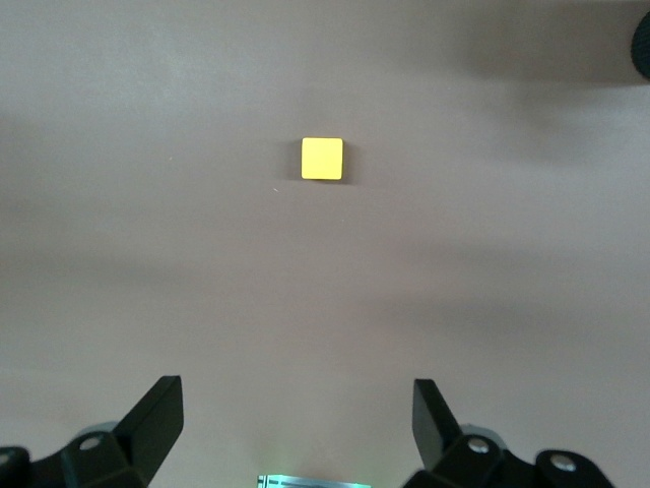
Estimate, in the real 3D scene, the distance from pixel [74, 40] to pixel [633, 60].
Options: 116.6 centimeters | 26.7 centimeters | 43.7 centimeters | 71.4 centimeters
71.4 centimeters

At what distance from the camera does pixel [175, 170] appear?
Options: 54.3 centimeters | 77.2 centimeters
54.3 centimeters

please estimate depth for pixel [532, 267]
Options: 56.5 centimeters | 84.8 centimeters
56.5 centimeters

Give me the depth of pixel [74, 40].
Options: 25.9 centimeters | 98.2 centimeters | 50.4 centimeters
50.4 centimeters

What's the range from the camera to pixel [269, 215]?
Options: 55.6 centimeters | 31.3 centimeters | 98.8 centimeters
55.6 centimeters

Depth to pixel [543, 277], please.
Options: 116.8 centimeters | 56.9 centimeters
56.9 centimeters

